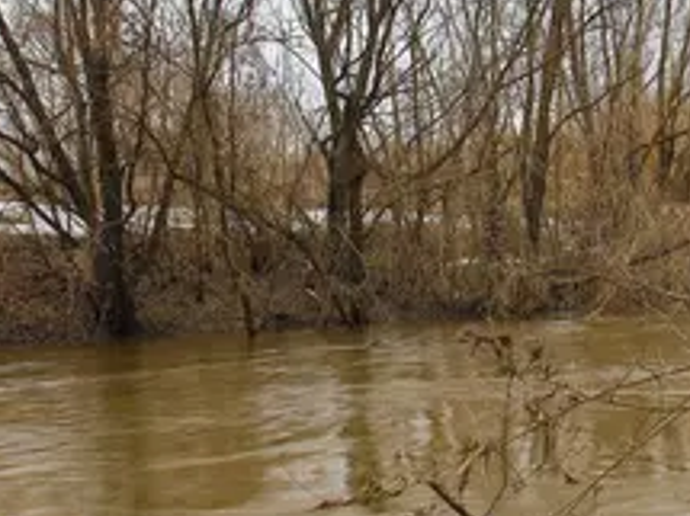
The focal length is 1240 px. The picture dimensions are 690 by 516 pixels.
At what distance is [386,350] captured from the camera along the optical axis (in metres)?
15.8

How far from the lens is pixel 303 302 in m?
19.1

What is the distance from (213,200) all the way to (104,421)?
333 inches

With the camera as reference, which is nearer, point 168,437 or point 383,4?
point 168,437

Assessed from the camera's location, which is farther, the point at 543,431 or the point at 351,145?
the point at 351,145

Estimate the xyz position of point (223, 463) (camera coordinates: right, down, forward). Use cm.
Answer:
(-88, 152, 927)

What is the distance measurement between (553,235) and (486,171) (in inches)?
58.2

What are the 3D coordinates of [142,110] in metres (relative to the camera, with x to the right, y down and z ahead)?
(-2.60, -1.92, 17.27)

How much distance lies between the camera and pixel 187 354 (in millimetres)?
16400

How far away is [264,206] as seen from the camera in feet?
64.3

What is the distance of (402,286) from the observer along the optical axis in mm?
19046

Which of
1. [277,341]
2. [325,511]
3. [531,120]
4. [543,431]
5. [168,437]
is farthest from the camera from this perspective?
[531,120]

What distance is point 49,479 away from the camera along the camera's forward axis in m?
9.16

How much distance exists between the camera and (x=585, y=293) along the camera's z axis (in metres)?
19.0

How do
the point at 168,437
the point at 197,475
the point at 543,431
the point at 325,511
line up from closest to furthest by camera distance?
the point at 543,431
the point at 325,511
the point at 197,475
the point at 168,437

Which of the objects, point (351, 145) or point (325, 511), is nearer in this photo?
point (325, 511)

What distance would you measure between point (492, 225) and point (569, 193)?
76.4 inches

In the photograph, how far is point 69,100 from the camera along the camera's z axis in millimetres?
17933

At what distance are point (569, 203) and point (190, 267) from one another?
619 cm

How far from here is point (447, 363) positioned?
560 inches

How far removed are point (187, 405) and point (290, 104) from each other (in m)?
9.73

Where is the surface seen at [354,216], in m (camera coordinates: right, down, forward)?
(0.18, -0.62, 19.15)

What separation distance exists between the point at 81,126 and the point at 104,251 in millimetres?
1779
